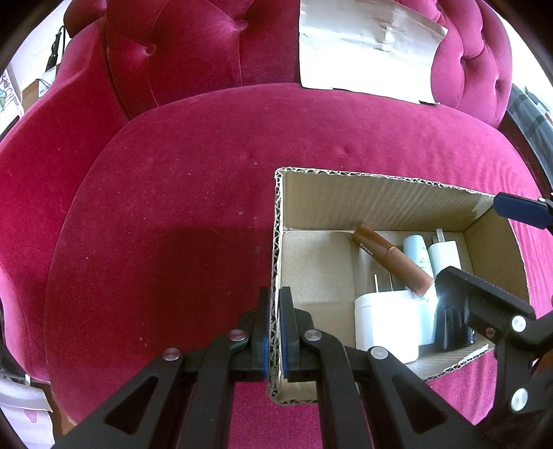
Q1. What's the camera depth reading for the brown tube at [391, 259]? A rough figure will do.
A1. About 159 mm.

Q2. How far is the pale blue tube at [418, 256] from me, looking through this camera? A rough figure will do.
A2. 157 mm.

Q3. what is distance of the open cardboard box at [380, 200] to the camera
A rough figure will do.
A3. Roughly 157 mm.

